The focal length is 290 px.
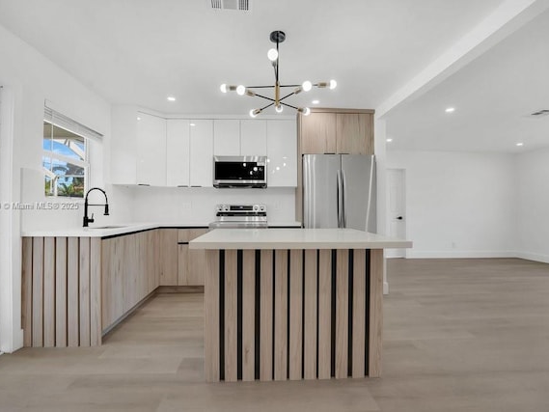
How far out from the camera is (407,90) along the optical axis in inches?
121

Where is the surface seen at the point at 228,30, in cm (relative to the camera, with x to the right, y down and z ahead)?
(-34, -129, 211)

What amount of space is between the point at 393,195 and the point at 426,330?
14.8ft

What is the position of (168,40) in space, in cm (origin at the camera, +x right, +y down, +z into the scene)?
(-83, -129, 222)

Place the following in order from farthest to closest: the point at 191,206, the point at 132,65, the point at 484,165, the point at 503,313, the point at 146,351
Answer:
the point at 484,165, the point at 191,206, the point at 503,313, the point at 132,65, the point at 146,351

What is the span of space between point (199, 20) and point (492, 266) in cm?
654

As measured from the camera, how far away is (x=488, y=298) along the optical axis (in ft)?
12.1

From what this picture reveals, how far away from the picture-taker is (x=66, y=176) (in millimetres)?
3006

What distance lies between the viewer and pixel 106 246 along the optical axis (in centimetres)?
240

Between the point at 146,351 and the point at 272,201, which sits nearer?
the point at 146,351

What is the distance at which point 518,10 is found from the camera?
5.82 feet

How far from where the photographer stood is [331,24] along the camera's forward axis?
2066 mm

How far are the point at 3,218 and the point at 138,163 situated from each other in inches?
67.2

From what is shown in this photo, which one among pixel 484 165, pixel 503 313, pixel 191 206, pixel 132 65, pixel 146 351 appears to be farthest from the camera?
pixel 484 165

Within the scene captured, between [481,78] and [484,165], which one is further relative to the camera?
[484,165]

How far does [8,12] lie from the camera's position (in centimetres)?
191

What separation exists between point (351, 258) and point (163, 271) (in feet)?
8.89

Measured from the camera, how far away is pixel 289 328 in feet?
6.14

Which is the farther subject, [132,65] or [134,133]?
[134,133]

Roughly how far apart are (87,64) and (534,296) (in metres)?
5.74

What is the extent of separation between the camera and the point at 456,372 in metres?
1.99

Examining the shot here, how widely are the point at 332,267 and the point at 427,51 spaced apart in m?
2.00

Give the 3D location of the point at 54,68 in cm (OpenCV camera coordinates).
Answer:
(-204, -127, 261)
